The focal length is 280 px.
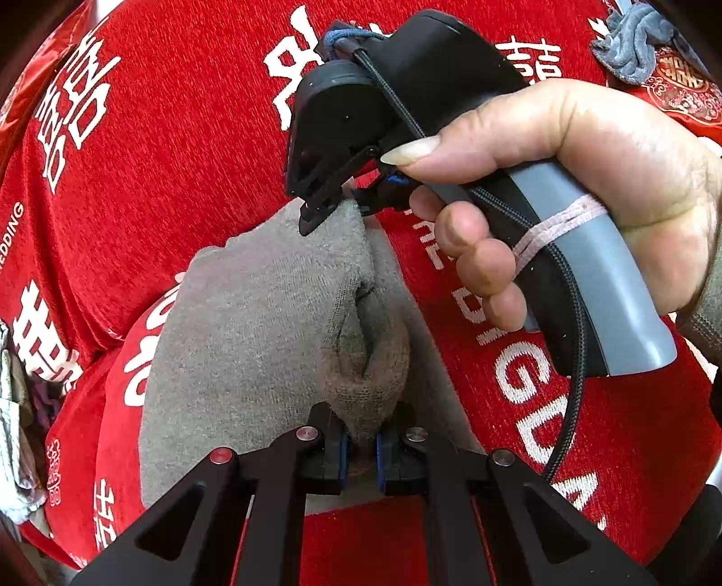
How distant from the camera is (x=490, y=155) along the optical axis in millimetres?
67

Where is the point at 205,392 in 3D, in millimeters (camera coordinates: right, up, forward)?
(-94, -51, 142)

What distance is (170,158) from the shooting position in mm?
247

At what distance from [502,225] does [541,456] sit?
0.116m

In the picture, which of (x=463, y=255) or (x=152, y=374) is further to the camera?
(x=152, y=374)

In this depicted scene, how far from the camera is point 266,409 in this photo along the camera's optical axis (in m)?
0.127

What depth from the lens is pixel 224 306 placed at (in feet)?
0.627

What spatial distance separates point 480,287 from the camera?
0.284ft

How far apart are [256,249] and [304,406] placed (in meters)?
0.170

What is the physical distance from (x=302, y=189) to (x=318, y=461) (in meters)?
0.139

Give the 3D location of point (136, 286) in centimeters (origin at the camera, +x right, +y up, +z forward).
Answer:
(-37.1, 3.5, 34.1)

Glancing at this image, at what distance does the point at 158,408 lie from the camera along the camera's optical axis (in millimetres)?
140

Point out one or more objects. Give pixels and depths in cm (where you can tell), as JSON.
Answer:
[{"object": "grey knitted garment", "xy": [253, 342], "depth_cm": 15.4}, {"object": "grey cloth", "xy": [632, 40]}, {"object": "black cable", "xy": [576, 360]}]

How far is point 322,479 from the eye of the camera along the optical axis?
0.219 feet

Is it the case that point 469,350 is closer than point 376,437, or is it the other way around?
point 376,437

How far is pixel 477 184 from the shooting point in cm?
8.4

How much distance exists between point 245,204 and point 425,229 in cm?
23.6
